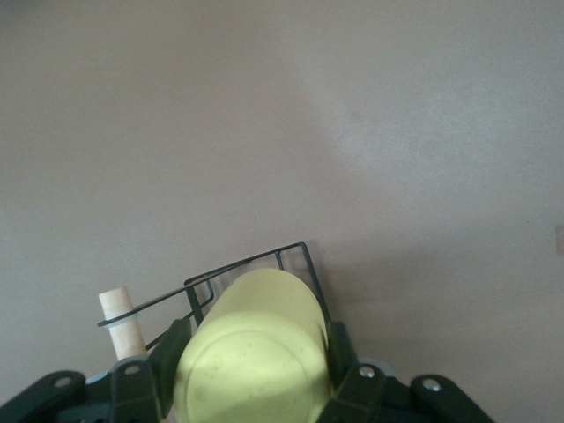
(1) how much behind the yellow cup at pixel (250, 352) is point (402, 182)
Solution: 0.173 m
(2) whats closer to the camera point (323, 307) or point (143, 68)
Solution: Point (323, 307)
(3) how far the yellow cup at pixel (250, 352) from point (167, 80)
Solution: 0.324 m
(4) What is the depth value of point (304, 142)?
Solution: 0.320 m
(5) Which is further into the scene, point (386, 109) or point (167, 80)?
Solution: Point (167, 80)
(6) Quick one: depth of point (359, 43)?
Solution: 0.304 m
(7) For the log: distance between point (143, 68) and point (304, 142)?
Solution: 0.201 m
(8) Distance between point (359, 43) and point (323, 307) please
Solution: 0.242 m
